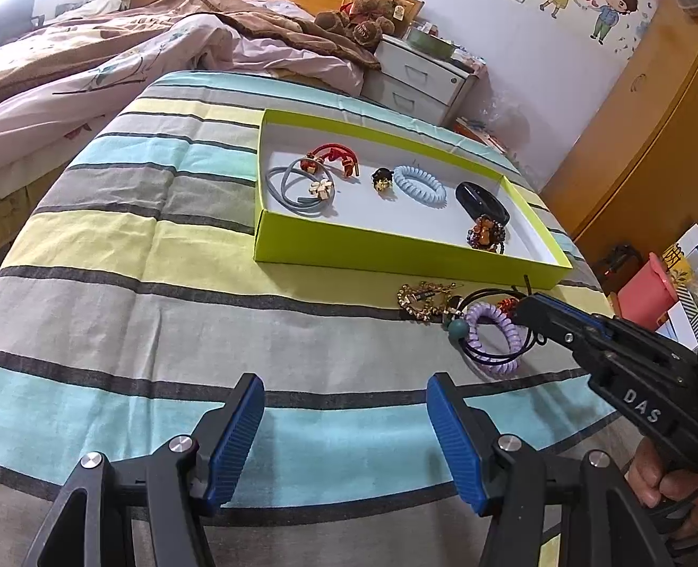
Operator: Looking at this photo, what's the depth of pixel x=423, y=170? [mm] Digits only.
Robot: 321
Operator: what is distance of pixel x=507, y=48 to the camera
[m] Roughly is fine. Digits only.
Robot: 1.18
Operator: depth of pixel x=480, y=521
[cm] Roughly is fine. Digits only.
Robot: 12
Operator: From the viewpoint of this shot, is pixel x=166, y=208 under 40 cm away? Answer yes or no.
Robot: yes
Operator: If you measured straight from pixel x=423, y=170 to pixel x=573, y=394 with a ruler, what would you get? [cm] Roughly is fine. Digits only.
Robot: 26
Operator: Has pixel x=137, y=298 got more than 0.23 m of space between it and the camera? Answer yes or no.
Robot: no
